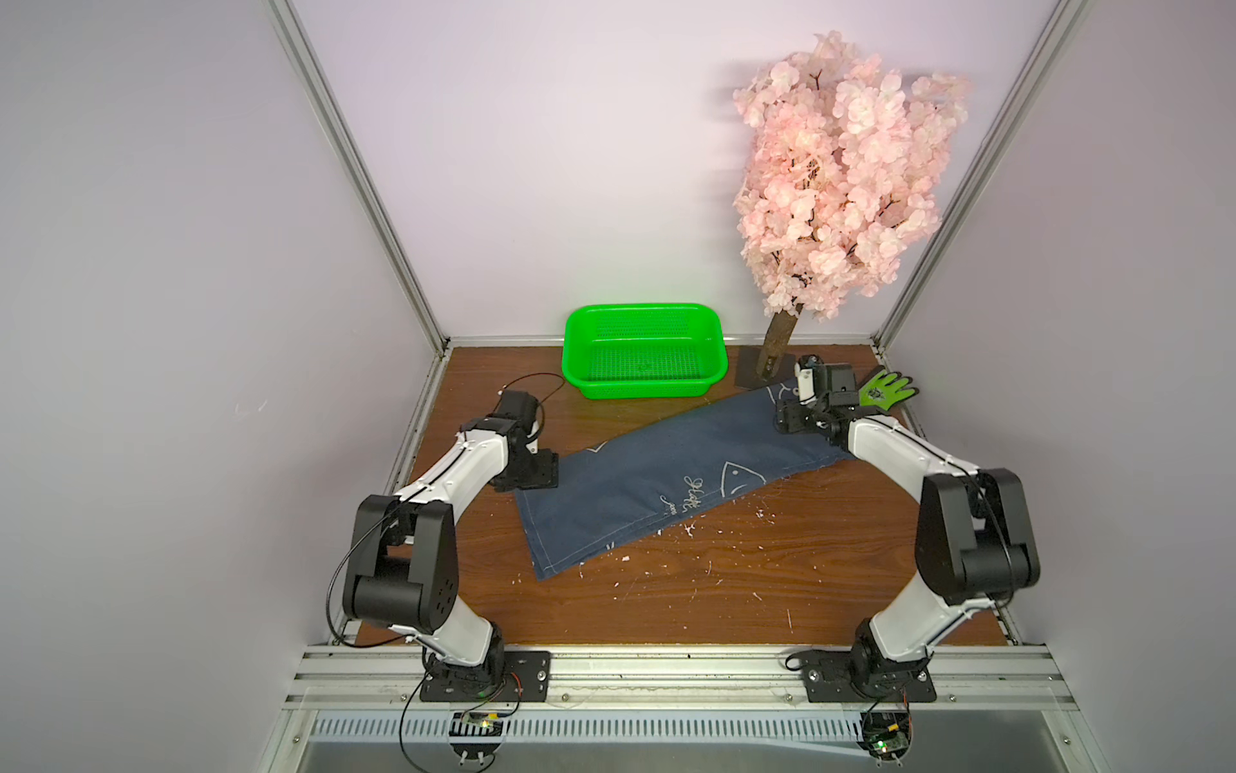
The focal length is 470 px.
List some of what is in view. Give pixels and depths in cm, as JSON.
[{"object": "green plastic basket", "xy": [618, 350], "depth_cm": 121.1}, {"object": "aluminium front rail frame", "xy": [619, 678], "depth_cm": 76.1}, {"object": "pink artificial blossom tree", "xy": [846, 163], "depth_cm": 68.4}]
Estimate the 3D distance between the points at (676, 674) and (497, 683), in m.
0.283
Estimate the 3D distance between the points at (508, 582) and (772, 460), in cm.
57.5
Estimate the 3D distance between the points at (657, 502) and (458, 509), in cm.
48.2
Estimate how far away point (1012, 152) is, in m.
0.842
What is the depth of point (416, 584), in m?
0.459
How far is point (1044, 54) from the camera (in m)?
0.740
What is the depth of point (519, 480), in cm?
81.0
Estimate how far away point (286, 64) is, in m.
0.748
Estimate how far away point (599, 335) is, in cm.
121.8
